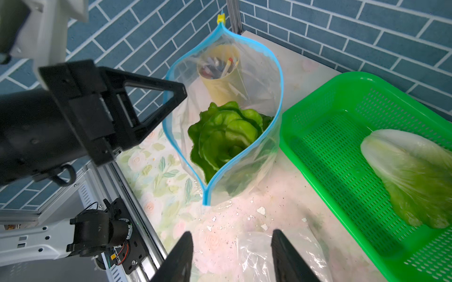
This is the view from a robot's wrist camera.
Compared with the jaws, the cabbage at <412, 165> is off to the right.
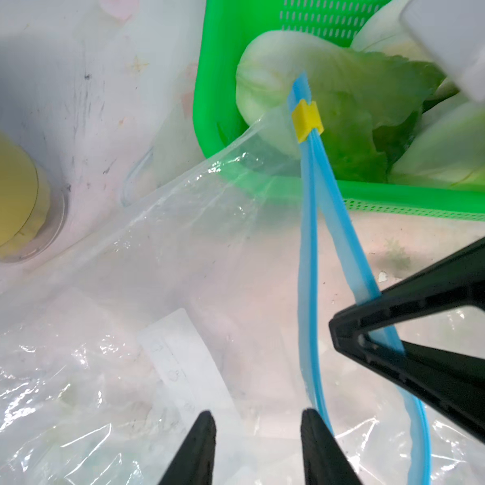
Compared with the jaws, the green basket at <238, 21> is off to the left.
